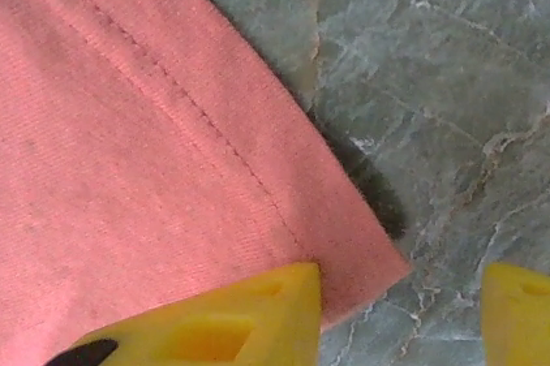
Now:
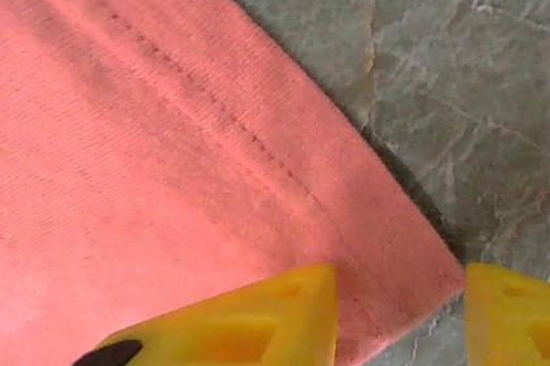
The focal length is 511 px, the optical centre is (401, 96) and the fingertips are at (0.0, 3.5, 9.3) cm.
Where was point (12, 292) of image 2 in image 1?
out of view
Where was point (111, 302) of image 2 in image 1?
[52, 275]
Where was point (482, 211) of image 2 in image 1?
[418, 198]
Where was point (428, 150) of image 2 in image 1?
[367, 137]
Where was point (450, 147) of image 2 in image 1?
[388, 135]
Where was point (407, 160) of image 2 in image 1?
[347, 146]
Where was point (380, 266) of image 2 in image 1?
[323, 252]
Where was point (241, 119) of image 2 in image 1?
[191, 94]
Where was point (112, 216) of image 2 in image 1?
[57, 188]
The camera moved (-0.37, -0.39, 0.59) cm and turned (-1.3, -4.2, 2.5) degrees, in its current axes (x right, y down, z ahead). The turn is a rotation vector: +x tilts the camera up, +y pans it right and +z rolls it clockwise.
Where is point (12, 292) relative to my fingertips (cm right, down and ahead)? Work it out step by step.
Match in image 1: out of view, so can't triangulate
Depth ≈ 9.8 cm
Right of the camera = (x - centre x) × depth / focal length = (12 - 401) × 9.8 / 511 = -7.5 cm
Down from the camera = (y - centre y) × depth / focal length = (292 - 96) × 9.8 / 511 = 3.8 cm
From the fingertips = (right, down, depth) - fingertips = (-7.5, 3.8, 9.8) - (0.0, 3.5, 9.3) = (-7.5, 0.3, 0.5) cm
Is that point where the fingertips would close? no
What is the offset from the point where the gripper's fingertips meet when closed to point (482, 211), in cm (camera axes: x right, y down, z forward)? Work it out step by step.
Match in image 1: (418, 198)
Lens distortion: small
With the camera's turn undone = (418, 198) rotated by (1.3, 4.2, -2.5) degrees = (460, 185)
Shift in y = 185 - 211 = -26 px
Pixels from centre = 185 - 96 = 89 px
Depth = (focal length × move down - pixels from centre × move ahead) / shift = (511 × (-0.39) - 89 × 0.59) / (-26) = (-199.29 - 52.51) / (-26) = -251.8 / (-26) = 9.7 cm
Right of the camera = (x - centre x) × depth / focal length = (482 - 401) × 9.7 / 511 = 1.5 cm
Down from the camera = (y - centre y) × depth / focal length = (211 - 96) × 9.7 / 511 = 2.2 cm
From the fingertips = (right, down, depth) - fingertips = (1.5, 2.2, 9.7) - (0.0, 3.5, 9.3) = (1.5, -1.3, 0.4) cm
Is that point where the fingertips would close? maybe
